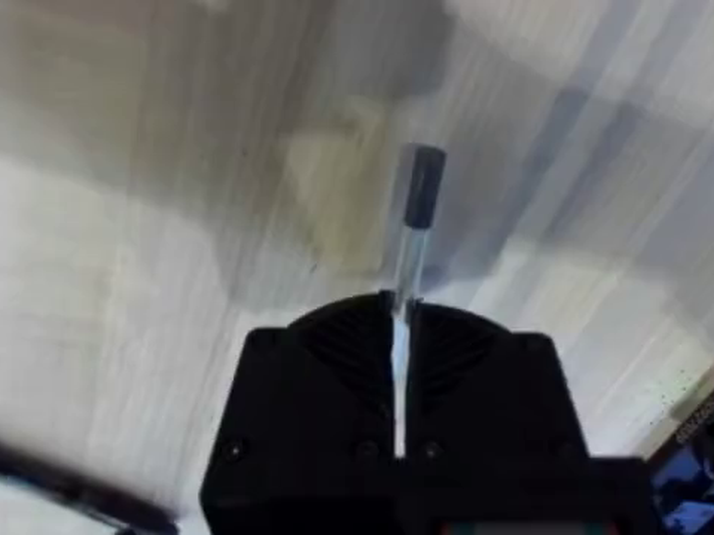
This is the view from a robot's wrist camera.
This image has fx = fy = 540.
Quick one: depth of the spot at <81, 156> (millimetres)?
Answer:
It's roughly 172 millimetres from the lens.
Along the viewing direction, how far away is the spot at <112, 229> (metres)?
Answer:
That's 0.187 metres.
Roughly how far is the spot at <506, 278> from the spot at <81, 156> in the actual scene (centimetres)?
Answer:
My estimate is 15.6 centimetres.
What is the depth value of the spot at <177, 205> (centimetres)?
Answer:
18.4 centimetres, roughly.
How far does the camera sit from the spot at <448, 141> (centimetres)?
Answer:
17.9 centimetres, roughly.
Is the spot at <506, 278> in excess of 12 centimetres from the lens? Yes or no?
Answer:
Yes.
